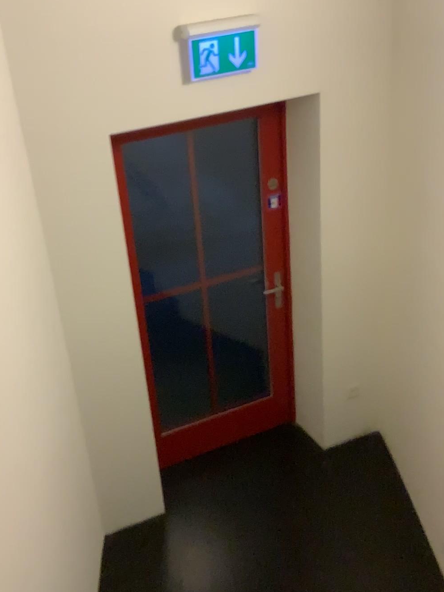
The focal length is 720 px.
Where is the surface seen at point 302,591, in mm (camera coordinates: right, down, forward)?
(372, 1362, 3348)

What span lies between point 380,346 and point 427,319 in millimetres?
845

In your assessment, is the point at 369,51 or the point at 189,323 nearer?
the point at 369,51

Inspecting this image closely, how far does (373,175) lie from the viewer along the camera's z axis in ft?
11.9

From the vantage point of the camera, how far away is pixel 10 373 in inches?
91.9

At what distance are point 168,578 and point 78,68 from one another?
242 centimetres

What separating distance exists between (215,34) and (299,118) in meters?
0.65

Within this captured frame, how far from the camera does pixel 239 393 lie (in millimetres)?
4640

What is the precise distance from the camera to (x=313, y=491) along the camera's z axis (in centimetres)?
405

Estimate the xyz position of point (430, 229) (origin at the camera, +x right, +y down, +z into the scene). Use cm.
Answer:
(88, -28, 308)

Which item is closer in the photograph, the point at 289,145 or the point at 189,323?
the point at 289,145

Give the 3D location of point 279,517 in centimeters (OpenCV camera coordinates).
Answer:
(31, 118, 387)

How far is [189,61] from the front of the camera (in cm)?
299

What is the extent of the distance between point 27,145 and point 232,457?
233cm

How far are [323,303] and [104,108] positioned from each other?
1.67m

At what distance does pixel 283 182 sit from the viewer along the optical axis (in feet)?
12.0

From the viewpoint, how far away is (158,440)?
4.16m

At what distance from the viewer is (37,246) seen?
2933 millimetres

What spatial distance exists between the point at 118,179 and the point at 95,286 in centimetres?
50

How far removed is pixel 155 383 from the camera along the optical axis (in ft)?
14.2
